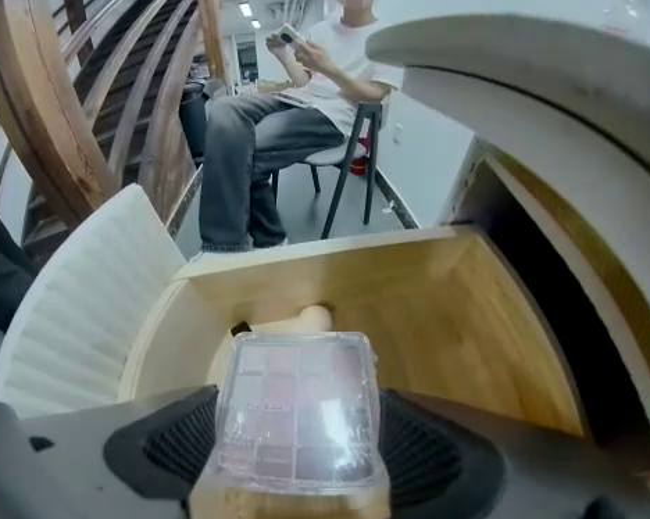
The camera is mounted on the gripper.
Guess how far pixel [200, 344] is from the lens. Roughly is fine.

~16 centimeters.

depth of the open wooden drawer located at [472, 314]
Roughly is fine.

~20 centimeters.

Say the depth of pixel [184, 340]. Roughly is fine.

~14 centimeters.

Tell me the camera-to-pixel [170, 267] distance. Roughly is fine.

~13 centimeters.

